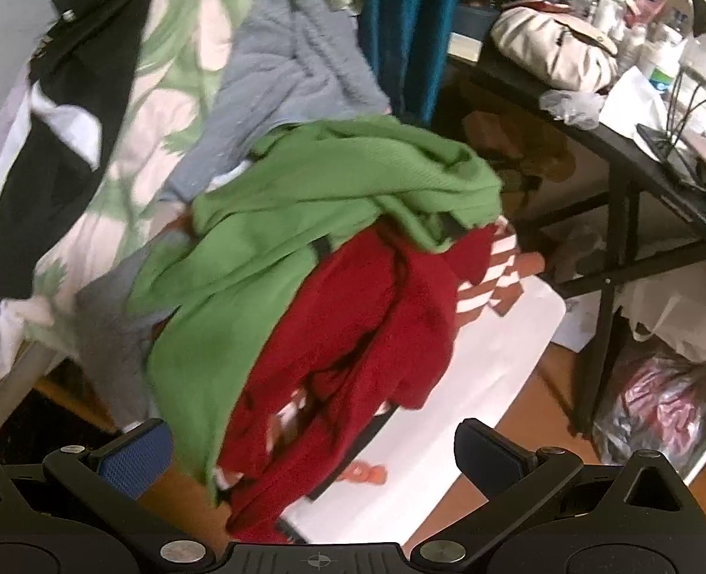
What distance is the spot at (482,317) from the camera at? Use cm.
58

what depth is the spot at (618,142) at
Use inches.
22

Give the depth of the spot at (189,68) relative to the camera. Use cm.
44

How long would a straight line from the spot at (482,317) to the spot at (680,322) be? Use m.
0.64

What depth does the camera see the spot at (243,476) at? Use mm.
407

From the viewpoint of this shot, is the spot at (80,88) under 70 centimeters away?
Yes

